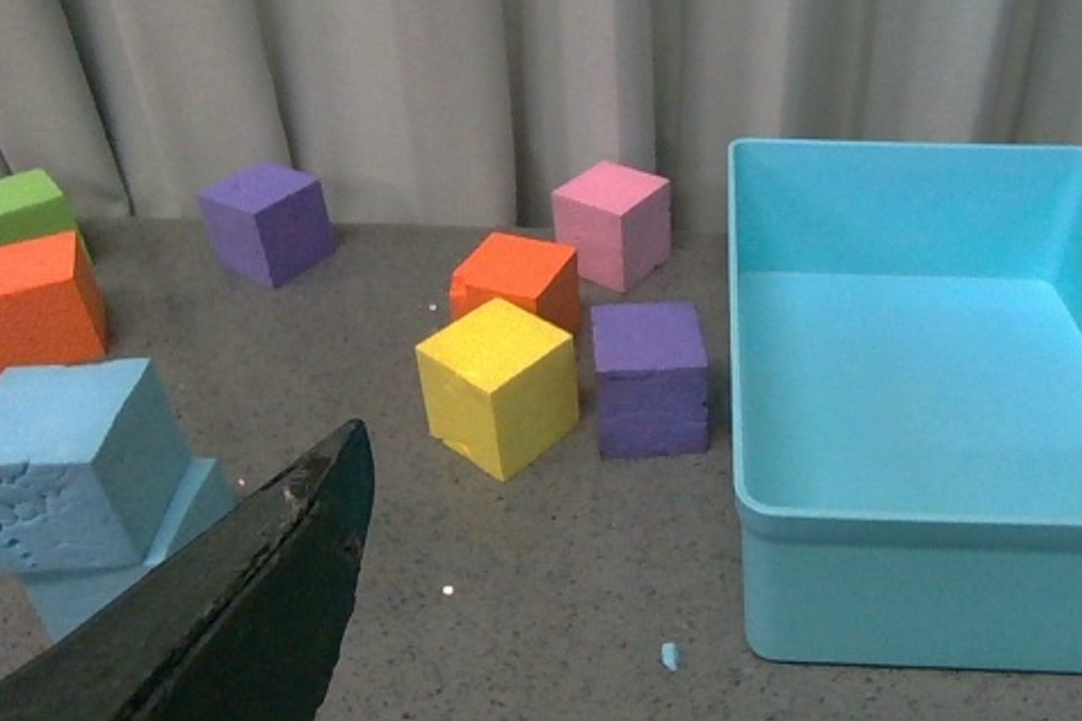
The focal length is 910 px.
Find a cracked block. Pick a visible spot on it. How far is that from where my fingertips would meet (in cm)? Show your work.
Where the fingertips would meet: at (725, 445), depth: about 10.0 cm
Cracked block: at (55, 480), depth: about 32.4 cm
Forward = object depth - fingertip depth = 32.4 - 10.0 = 22.4 cm
Right of the fingertips: about -22.3 cm
Down from the fingertips: about 6.3 cm
Total distance = sqrt(forward^2 + right^2 + down^2) = sqrt(22.4^2 + (-22.3)^2 + 6.3^2) = 32.2 cm
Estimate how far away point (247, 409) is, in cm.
52.4
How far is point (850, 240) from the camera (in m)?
0.639
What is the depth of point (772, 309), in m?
0.610
